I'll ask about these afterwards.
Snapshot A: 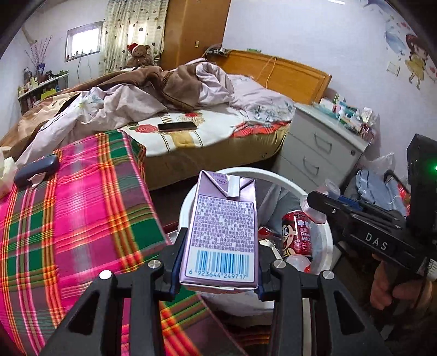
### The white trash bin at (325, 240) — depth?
~8.5 inches

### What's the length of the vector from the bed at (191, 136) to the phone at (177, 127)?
~3.8 inches

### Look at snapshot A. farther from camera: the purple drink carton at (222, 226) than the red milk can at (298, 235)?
no

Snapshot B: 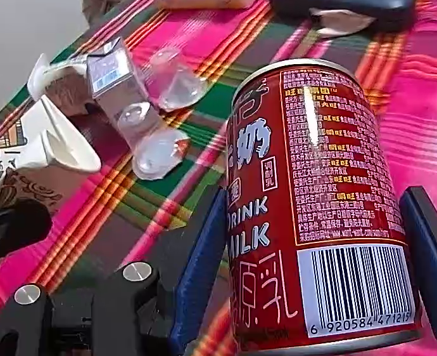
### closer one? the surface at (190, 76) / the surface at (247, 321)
the surface at (247, 321)

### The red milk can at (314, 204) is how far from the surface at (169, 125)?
~8.9 inches

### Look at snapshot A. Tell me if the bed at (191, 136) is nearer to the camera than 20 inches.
no

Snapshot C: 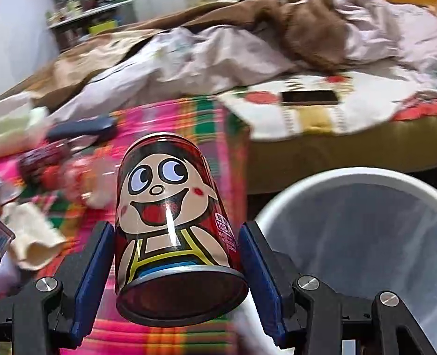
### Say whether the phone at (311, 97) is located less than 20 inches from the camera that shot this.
no

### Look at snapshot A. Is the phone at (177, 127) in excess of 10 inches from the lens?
yes

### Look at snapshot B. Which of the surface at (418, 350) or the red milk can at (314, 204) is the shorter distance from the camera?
the red milk can at (314, 204)

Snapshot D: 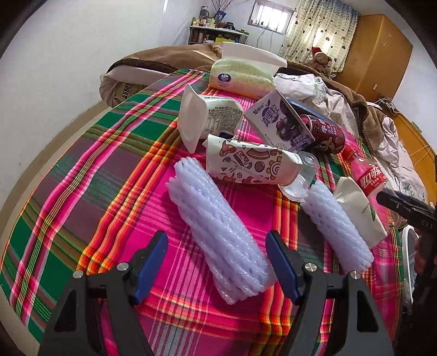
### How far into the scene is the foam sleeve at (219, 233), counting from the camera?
~4.1 inches

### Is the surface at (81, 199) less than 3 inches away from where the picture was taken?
no

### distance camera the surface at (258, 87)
~10.8 inches

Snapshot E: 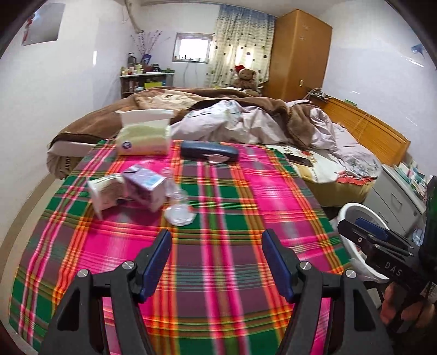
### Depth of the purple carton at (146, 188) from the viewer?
~8.8 inches

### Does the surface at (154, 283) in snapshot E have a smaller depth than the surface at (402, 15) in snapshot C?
yes

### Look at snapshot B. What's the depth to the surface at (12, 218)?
~5.7 inches

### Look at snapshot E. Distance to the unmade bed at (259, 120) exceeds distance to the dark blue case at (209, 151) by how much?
~15.8 inches

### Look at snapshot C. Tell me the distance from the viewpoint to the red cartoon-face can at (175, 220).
~3.9 inches

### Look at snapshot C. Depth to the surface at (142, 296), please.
~3.5 inches

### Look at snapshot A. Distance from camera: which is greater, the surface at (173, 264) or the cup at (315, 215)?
the cup at (315, 215)

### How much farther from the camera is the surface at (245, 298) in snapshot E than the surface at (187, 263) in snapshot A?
3.9 inches

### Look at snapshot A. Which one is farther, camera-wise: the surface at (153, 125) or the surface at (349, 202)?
the surface at (153, 125)

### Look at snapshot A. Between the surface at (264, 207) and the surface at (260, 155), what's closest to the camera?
the surface at (264, 207)

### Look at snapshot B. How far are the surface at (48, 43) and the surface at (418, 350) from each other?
~59.0 inches

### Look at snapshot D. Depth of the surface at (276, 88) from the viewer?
~10.5 inches

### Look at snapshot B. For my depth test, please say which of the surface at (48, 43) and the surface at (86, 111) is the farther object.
the surface at (48, 43)

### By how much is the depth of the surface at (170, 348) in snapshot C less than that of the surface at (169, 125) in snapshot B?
4.6 inches

